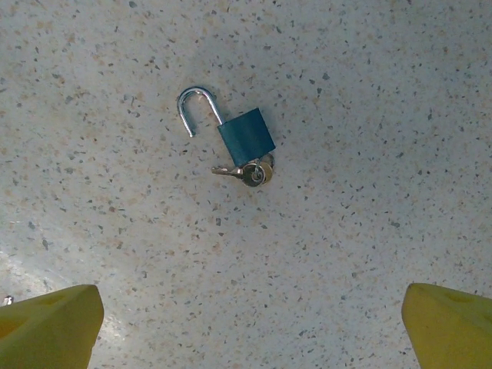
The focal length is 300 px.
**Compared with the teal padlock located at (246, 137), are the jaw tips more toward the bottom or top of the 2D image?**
Bottom

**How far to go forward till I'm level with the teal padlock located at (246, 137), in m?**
About 0.089 m

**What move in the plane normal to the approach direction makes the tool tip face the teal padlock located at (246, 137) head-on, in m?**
Left 0.002 m; up 0.025 m

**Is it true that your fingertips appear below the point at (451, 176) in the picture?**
Yes

